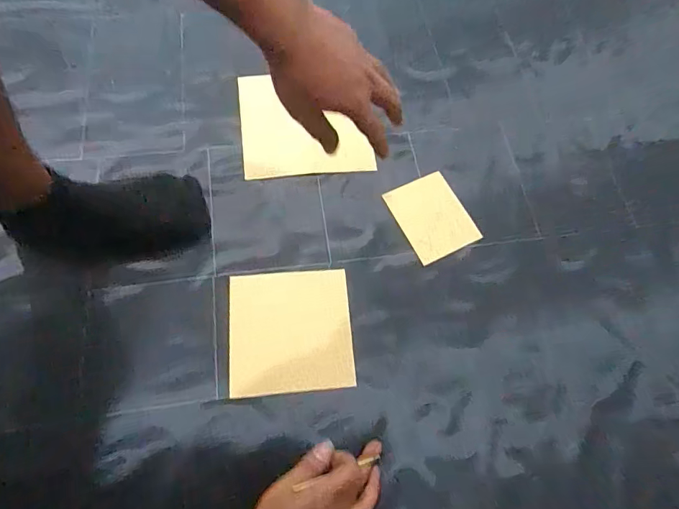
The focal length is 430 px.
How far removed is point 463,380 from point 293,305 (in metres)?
0.273

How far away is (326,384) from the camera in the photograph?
0.510 metres

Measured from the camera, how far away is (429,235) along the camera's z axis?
598 millimetres

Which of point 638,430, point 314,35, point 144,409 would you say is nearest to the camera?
point 314,35

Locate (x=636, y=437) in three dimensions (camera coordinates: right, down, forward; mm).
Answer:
(381, 235, 551)

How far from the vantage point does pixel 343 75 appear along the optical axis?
0.343m

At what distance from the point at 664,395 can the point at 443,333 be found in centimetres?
29.3

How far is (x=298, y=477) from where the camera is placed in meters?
0.423

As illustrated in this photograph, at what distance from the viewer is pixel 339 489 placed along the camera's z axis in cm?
42.0

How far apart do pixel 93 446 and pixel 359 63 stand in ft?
1.601

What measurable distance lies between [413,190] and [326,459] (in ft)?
1.231

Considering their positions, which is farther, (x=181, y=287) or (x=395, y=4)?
(x=395, y=4)

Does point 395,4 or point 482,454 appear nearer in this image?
point 482,454

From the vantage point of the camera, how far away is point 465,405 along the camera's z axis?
60.4 centimetres

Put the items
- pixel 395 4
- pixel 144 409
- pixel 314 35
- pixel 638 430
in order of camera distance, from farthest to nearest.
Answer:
1. pixel 395 4
2. pixel 638 430
3. pixel 144 409
4. pixel 314 35

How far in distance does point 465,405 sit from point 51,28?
918 mm

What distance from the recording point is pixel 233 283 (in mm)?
553

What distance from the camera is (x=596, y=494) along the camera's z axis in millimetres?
515

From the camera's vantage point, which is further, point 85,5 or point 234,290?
point 85,5

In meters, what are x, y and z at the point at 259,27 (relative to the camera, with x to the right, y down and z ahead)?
(-0.058, -0.163, 0.308)

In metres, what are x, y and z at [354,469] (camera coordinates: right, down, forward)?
(0.016, 0.219, 0.436)

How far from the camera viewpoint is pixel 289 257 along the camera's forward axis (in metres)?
0.587

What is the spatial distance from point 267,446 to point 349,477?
0.147 meters
